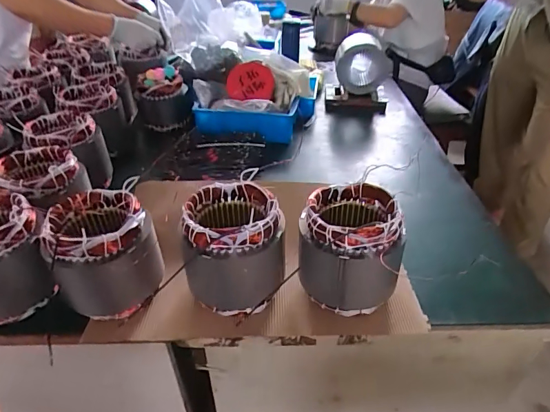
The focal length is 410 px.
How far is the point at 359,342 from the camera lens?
63.4 centimetres

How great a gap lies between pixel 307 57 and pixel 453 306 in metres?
1.482

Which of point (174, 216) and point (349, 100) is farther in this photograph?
point (349, 100)

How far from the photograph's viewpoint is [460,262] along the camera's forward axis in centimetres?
74.8

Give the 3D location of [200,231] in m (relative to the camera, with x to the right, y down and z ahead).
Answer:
(-0.101, 0.035, 0.555)

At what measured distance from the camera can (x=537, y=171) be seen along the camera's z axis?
62.93 inches

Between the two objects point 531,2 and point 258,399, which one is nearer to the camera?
point 258,399

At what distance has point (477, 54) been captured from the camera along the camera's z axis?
2.142 metres

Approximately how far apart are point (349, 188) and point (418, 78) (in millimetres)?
1721

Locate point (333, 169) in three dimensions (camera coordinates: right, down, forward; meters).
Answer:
(0.148, -0.092, 1.033)

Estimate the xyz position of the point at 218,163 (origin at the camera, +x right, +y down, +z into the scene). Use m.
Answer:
(-0.136, -0.102, 0.980)

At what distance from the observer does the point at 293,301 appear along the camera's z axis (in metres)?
0.657

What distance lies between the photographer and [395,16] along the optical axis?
1.951 metres

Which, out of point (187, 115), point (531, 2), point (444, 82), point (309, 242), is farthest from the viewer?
point (444, 82)

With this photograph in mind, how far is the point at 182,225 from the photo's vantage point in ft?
1.964

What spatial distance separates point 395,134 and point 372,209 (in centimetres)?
65.0

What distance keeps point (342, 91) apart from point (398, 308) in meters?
0.980

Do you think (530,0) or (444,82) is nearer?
(530,0)

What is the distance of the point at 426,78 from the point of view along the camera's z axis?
2157mm

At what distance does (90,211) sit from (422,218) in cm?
63.6

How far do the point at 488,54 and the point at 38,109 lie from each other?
204.4 centimetres

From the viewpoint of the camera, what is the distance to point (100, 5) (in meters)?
1.364

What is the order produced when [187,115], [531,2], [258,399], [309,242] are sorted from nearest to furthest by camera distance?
[309,242] < [258,399] < [187,115] < [531,2]
